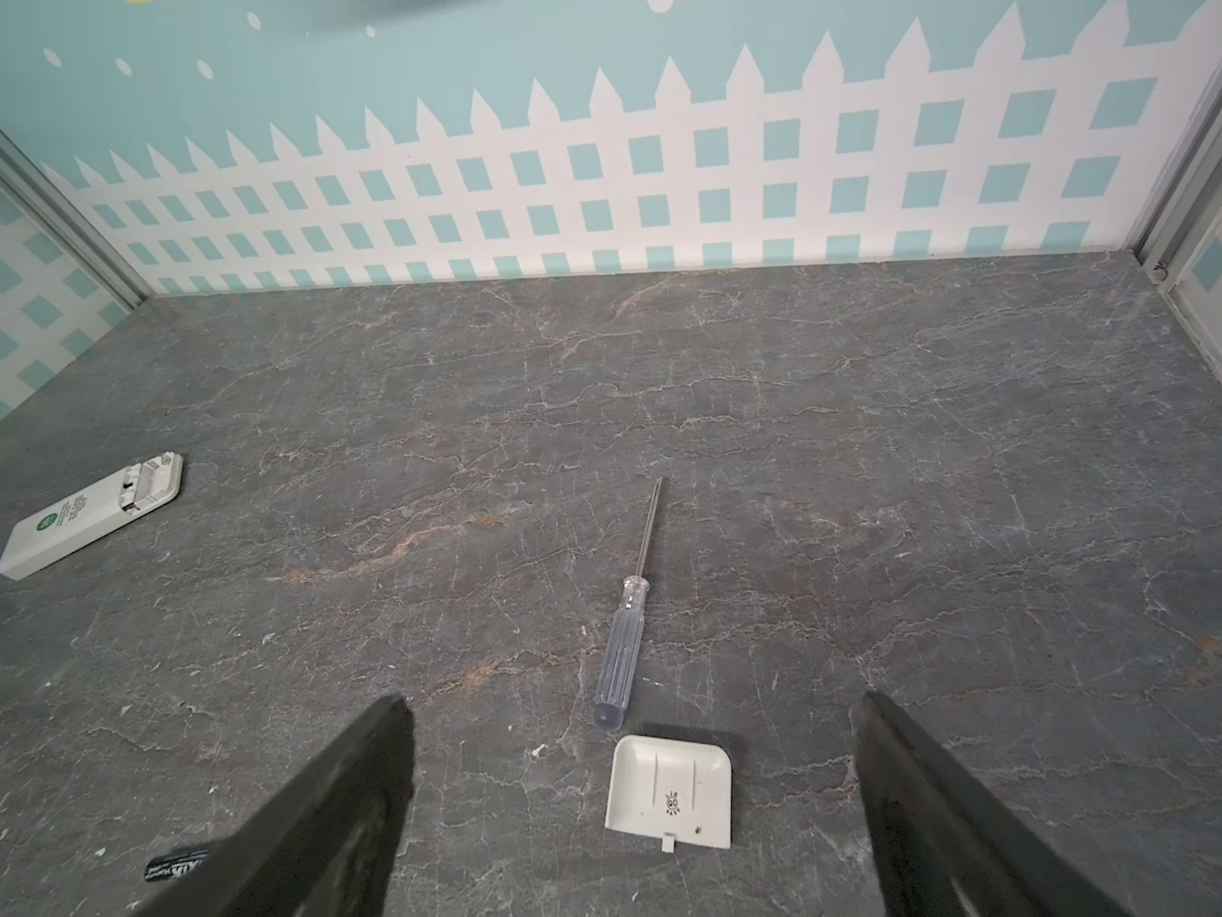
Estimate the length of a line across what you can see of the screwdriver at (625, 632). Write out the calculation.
Actual size ≈ 14.6 cm
Opposite edges: (605, 732), (658, 478)
Apparent size = √((658 − 605)² + (732 − 478)²) = 259 px
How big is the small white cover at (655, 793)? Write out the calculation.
Actual size ≈ 5.5 cm
Opposite edges: (610, 788), (730, 803)
Apparent size = √((730 − 610)² + (803 − 788)²) = 121 px
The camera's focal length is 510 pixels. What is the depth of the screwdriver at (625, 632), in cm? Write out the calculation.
Distance = focal length × actual size / apparent size = 510 × 14.6 / 259 = 28.7 cm
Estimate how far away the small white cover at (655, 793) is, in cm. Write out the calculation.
Distance = focal length × actual size / apparent size = 510 × 5.5 / 121 = 23.2 cm
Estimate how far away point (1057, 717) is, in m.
0.230
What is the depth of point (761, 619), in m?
0.281
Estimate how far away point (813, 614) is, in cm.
27.7
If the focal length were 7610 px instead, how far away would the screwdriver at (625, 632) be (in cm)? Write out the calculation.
Distance = focal length × actual size / apparent size = 7610 × 14.6 / 259 = 429.0 cm
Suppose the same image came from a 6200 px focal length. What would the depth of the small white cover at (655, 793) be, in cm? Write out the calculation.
Distance = focal length × actual size / apparent size = 6200 × 5.5 / 121 = 281.8 cm
